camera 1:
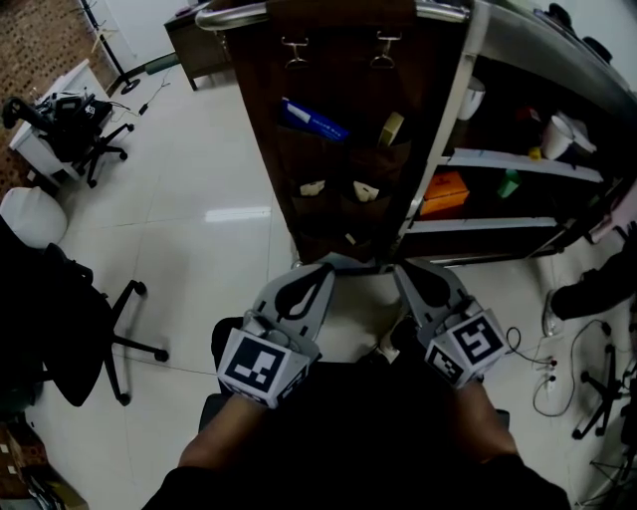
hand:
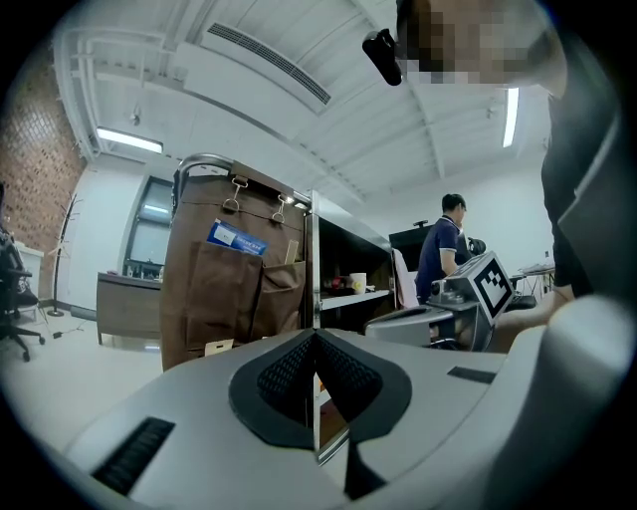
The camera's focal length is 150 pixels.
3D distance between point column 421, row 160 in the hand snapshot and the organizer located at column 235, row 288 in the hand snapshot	336.6 centimeters
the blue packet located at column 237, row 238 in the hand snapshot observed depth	22.3 centimeters
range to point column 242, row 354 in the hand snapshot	6.9 centimeters
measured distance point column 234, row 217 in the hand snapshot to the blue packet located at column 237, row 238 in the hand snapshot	6.5 centimeters
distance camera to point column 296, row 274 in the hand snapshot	27.8 centimeters
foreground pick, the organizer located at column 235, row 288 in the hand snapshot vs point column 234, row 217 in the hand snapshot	the organizer located at column 235, row 288 in the hand snapshot
